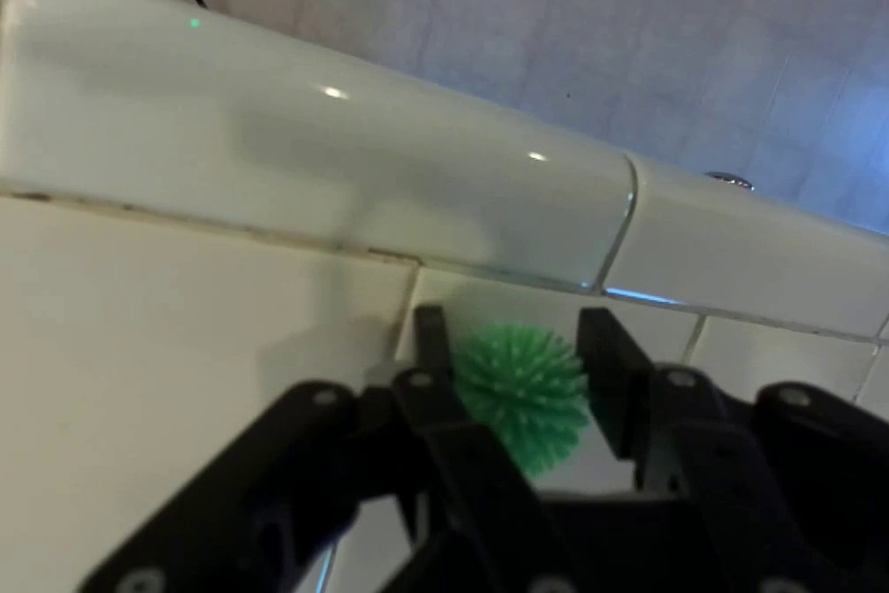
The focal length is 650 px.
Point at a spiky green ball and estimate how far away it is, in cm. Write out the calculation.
Location: (520, 375)
Opposite edges: (477, 333), (577, 441)
Apparent span = sqrt((577 - 477)**2 + (441 - 333)**2) = 147 px
Real span ~ 3.5 cm
Depth = focal length * real span / apparent span = 650 * 3.5 / 147 = 15.5 cm
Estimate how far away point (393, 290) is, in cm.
16.4
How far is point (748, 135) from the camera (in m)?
1.489
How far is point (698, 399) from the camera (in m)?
0.119
